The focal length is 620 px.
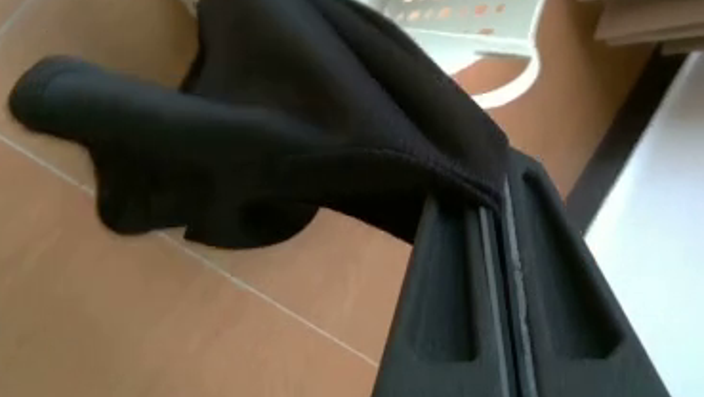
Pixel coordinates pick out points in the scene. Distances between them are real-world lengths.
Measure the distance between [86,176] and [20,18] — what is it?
174 mm

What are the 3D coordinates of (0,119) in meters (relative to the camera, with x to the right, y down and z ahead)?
(-0.354, -0.081, 0.685)

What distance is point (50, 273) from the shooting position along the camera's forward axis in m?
0.71

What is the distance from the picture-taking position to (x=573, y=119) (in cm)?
95.6

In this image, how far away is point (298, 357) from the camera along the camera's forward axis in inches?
32.63

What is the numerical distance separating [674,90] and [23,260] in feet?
3.00

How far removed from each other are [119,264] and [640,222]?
0.69 m

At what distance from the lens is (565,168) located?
0.98m

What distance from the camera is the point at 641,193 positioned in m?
0.88

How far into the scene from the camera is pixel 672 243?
0.79m

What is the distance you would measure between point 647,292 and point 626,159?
24.1cm

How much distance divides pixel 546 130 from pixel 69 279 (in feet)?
2.23

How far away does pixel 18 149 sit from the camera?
0.69m

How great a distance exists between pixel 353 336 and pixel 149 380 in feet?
0.85

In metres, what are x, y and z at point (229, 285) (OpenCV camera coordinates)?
(-0.145, 0.106, 0.788)

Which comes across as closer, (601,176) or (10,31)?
(10,31)

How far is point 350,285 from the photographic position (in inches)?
33.69

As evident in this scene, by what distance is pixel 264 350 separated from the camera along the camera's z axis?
810 millimetres

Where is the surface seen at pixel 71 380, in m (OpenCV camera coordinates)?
(-0.300, 0.198, 0.719)
